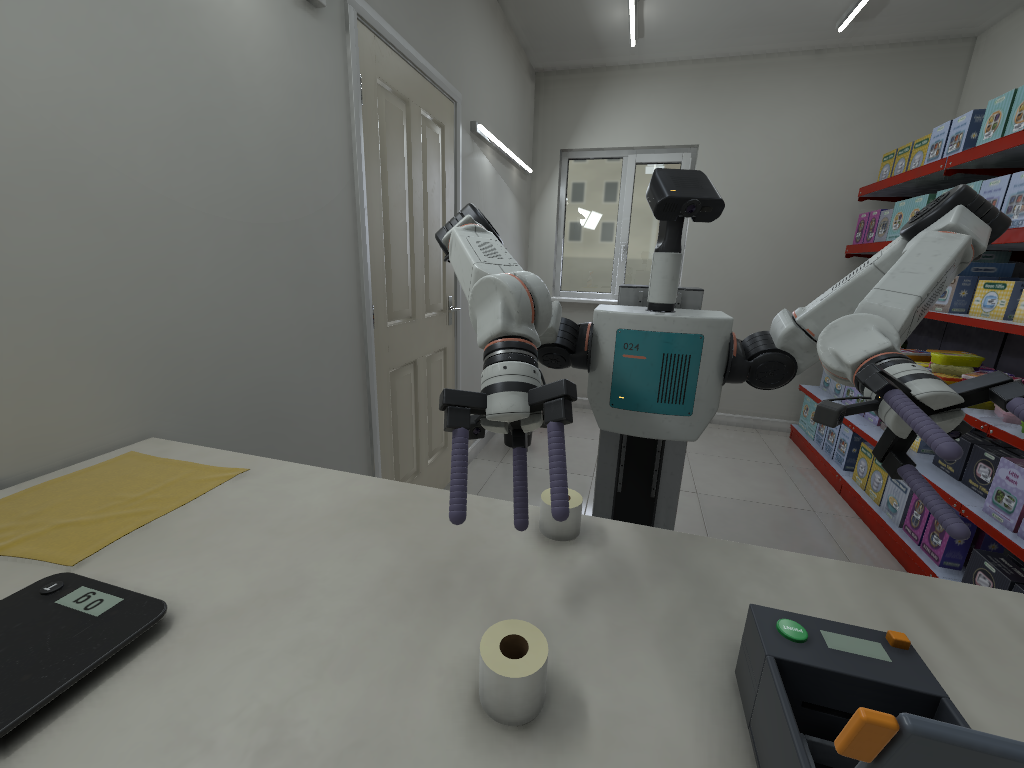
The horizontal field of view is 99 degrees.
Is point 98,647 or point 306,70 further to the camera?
point 306,70

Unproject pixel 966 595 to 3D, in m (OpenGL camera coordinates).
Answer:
(0.539, -0.251, -0.516)

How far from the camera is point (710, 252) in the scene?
338.3 centimetres

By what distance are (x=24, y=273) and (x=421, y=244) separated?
137.1cm

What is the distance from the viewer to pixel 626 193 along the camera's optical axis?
349.7 centimetres

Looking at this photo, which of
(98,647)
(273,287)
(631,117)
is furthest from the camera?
(631,117)

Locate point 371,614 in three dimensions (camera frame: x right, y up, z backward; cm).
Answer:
(-14.8, -24.3, -45.9)

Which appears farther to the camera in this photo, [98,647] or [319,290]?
[319,290]

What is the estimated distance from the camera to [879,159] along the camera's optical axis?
9.723 feet

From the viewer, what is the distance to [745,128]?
312.4cm

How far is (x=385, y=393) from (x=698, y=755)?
160.1cm

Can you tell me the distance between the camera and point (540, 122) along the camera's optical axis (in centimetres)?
348.1

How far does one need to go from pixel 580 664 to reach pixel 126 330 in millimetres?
989

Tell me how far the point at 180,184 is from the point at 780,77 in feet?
12.15

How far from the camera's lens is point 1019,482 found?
57.46 inches

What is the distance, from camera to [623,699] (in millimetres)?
378

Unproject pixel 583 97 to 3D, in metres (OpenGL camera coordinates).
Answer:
(0.551, 2.210, -3.354)

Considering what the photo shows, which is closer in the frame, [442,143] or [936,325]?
[442,143]

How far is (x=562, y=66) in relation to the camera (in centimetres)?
328.7

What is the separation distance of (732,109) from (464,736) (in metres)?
3.92

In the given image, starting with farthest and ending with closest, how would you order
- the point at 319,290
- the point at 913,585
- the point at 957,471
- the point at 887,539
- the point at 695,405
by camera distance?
1. the point at 887,539
2. the point at 957,471
3. the point at 319,290
4. the point at 695,405
5. the point at 913,585

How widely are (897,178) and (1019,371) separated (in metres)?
1.20

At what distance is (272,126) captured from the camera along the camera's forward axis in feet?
3.66
